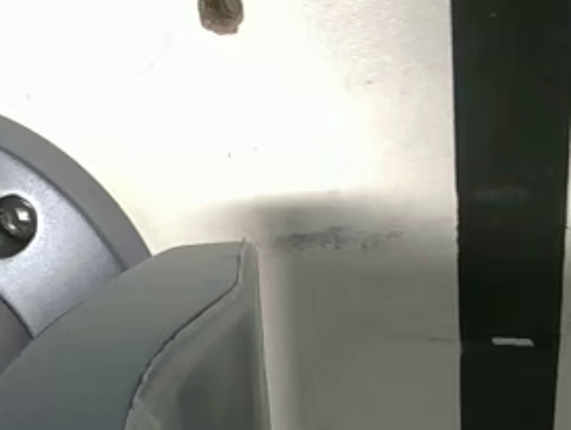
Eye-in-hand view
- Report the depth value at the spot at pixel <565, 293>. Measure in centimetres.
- Its depth is about 16.0 cm.
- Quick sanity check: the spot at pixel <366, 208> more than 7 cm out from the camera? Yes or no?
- Yes.
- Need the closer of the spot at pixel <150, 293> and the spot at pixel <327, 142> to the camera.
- It's the spot at pixel <150, 293>.
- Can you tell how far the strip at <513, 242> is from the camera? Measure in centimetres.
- 15.8 cm.
